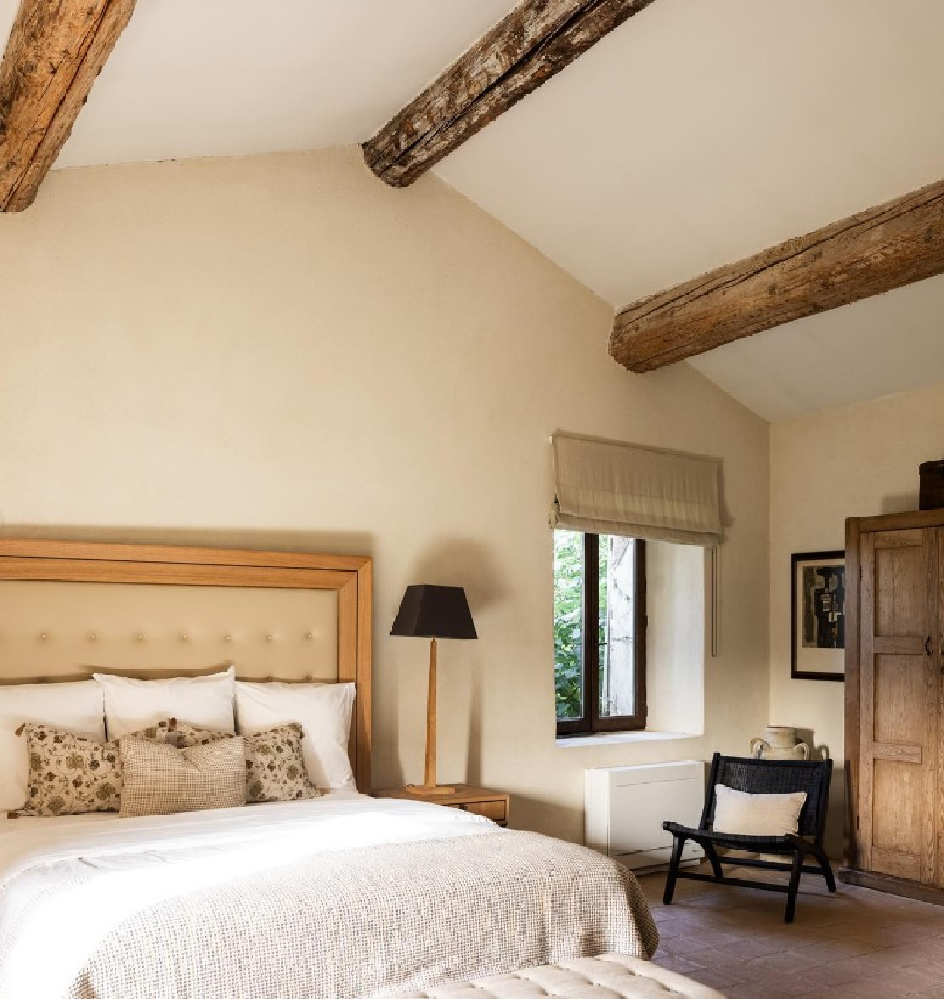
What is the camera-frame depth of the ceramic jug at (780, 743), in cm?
564.1
